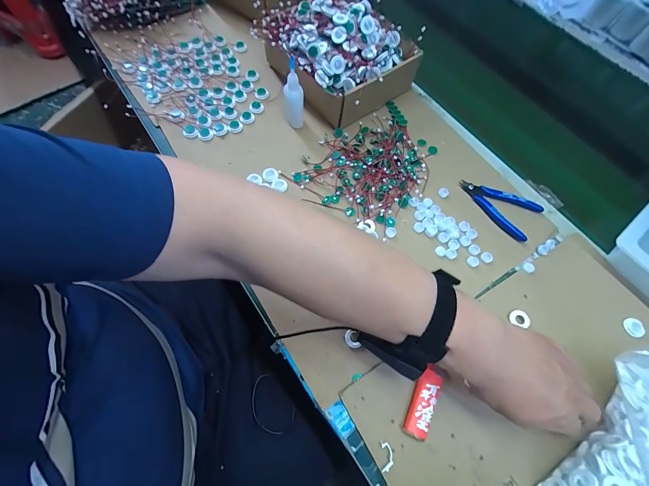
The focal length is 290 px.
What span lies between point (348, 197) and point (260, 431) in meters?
0.360

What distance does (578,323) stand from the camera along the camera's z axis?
1.232 feet

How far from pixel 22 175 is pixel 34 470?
21.5 cm

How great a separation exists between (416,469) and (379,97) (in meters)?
0.505

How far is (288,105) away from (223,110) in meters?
0.112

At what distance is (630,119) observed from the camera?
637mm

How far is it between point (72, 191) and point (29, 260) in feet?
0.166

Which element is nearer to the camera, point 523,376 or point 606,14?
point 523,376

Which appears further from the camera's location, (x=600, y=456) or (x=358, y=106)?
(x=358, y=106)

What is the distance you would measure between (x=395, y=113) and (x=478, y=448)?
1.573 feet

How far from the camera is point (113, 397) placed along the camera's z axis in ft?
0.974

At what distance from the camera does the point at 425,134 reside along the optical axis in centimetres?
49.0

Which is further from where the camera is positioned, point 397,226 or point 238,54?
point 238,54

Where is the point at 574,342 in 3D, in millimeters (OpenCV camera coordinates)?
(310, 123, 365)

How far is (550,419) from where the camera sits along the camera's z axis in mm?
261

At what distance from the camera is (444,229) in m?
0.414

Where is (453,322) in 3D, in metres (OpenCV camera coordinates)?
(0.104, 0.064, 0.237)

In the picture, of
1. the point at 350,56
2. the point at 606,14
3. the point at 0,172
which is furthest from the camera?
the point at 606,14

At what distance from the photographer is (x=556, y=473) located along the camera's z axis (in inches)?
11.79

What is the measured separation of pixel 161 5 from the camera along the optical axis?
1.848ft

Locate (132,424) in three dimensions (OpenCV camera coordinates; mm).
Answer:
(-193, 183, 296)

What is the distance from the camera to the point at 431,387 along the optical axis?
12.81 inches

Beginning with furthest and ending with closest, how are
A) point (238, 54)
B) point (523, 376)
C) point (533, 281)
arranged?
point (238, 54), point (533, 281), point (523, 376)
